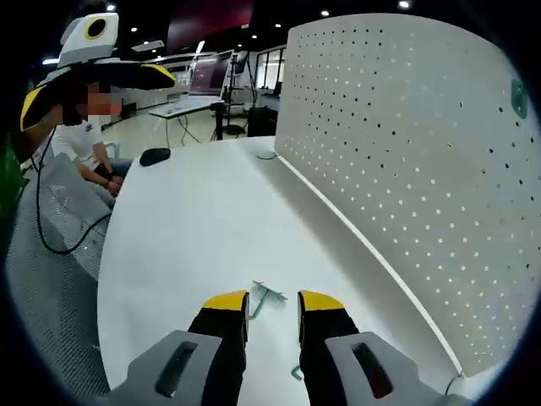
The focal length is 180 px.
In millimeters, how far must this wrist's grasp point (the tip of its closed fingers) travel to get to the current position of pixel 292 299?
82

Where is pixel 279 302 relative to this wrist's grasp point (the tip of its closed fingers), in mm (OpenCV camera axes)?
(-4, 52, 59)

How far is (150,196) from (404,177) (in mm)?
438

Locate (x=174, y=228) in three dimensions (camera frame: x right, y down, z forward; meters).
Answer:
(-0.156, 0.030, 0.251)

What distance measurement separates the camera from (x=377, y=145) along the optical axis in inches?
8.22

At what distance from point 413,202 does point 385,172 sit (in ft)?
0.189

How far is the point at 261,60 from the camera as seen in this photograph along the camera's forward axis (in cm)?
499.9

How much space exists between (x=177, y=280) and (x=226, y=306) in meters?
0.150

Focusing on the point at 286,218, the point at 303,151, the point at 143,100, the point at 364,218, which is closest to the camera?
the point at 364,218

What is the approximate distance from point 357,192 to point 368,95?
15.5cm

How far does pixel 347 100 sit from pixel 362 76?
5.0 centimetres

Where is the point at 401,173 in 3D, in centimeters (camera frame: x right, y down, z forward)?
(16.6, -4.6, 18.6)

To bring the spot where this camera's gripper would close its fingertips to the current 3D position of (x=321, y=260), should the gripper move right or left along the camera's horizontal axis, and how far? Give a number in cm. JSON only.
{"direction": "right", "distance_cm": 5.7}

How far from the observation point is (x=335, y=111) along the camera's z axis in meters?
0.260

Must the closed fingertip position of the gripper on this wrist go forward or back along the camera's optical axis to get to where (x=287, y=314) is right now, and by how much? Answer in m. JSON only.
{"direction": "forward", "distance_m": 0.049}

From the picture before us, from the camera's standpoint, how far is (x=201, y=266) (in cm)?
21.1

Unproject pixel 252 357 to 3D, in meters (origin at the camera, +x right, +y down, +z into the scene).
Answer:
(-0.021, 0.148, 0.133)

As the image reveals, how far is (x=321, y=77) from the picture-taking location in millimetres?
256

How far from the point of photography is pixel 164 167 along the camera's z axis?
394 millimetres

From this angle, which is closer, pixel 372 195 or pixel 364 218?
pixel 372 195

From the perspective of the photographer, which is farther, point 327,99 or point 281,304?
point 327,99

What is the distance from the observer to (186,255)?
0.721 ft

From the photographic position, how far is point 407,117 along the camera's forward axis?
0.500 feet

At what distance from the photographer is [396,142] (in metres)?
0.180

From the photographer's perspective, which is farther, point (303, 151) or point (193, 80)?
point (193, 80)

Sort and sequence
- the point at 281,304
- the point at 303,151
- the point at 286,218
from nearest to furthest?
the point at 281,304, the point at 286,218, the point at 303,151

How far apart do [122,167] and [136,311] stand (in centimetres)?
98.2
